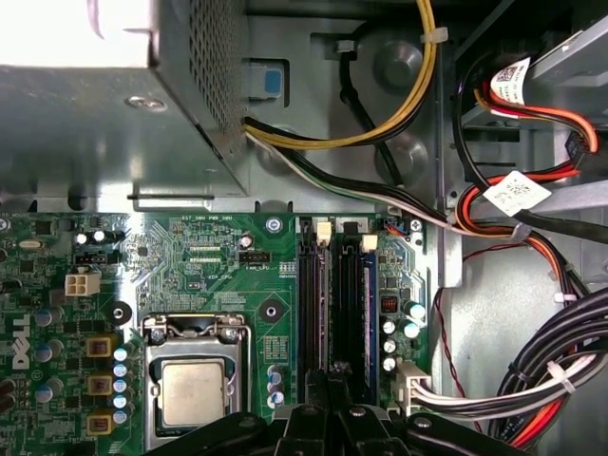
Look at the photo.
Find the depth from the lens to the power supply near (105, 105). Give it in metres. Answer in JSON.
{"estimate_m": 0.063}
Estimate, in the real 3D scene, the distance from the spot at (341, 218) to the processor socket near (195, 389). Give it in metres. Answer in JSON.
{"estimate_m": 0.110}
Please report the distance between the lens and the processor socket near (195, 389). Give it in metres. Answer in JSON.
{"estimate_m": 0.180}
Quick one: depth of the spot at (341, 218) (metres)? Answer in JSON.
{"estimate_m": 0.193}
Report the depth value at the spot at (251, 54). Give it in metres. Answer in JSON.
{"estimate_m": 0.202}
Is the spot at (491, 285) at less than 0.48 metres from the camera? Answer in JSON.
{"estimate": true}
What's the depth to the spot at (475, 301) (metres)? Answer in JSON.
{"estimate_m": 0.212}
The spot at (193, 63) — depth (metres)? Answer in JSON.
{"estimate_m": 0.071}
